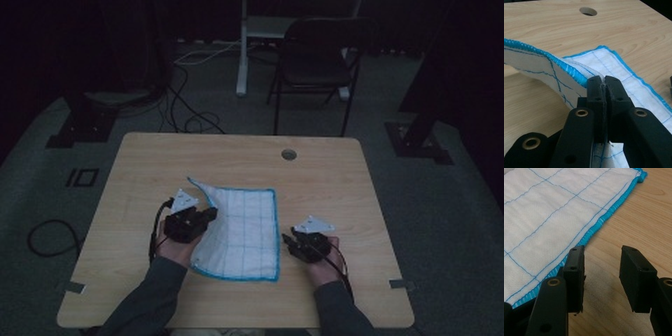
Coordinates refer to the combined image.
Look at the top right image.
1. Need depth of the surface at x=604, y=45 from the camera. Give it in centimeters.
32.5 centimeters
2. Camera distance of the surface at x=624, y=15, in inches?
17.6 inches
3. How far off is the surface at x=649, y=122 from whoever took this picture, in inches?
2.6 inches
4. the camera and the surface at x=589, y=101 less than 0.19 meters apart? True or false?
True
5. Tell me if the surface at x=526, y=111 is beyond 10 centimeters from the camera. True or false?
True
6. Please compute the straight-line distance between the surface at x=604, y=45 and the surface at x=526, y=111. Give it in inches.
8.1 inches
